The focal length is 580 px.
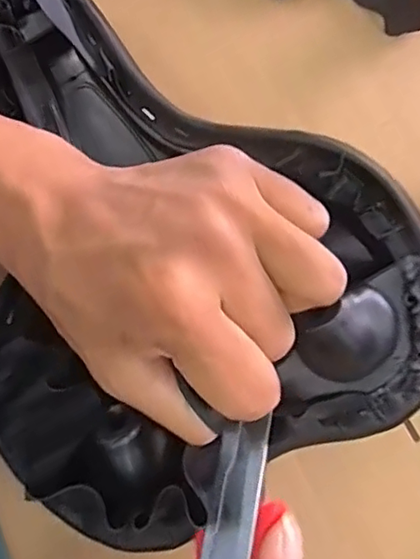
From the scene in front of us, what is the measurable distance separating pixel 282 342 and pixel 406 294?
0.056m

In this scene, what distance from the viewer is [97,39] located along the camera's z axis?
0.246m

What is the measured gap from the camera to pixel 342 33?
0.291 m

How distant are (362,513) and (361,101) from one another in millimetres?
191

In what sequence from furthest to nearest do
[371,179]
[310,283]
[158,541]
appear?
[158,541]
[371,179]
[310,283]

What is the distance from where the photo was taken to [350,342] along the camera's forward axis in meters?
0.207

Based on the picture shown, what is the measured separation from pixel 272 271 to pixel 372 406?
7.1cm

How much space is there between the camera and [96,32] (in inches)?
9.71

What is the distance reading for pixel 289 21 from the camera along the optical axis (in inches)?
11.34

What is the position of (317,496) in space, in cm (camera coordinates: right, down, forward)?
(4.6, 9.1, 27.9)

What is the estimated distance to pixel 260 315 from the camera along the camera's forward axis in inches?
6.98

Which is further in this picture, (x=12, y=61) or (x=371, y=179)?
(x=12, y=61)

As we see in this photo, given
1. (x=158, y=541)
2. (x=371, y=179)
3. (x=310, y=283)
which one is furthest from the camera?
(x=158, y=541)

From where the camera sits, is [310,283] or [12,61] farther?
[12,61]

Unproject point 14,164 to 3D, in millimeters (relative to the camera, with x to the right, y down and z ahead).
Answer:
(-67, -40, 193)

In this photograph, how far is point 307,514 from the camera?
27.9 centimetres

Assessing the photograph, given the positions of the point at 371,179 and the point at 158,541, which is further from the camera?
the point at 158,541

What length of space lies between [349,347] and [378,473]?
0.309 feet

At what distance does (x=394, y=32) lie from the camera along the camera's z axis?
29.1cm

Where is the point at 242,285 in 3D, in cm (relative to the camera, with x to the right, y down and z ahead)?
(0.9, 0.1, 17.1)

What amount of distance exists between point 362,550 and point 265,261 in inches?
6.45

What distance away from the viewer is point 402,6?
285mm

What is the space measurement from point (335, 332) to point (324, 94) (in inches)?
5.60
